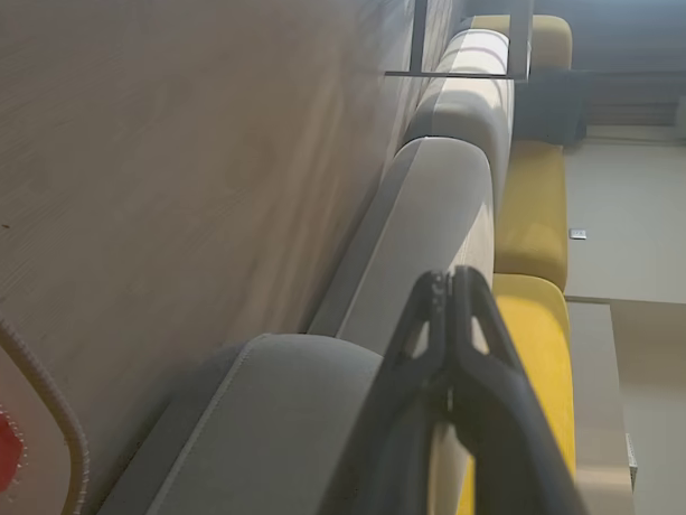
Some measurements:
camera to the spot at [544, 264] distance pls
Answer:
About 218.0 cm.
the spot at [75, 92] further than 100 cm from cam
Answer:
No.
Estimate the camera's range to the spot at [453, 187].
Answer:
About 157.8 cm.
What distance separates the spot at [135, 90] from the camera?
Answer:
About 74.4 cm.
Would you say the spot at [13, 391] lies more than 60 cm from where the camera is?
Answer:
No.
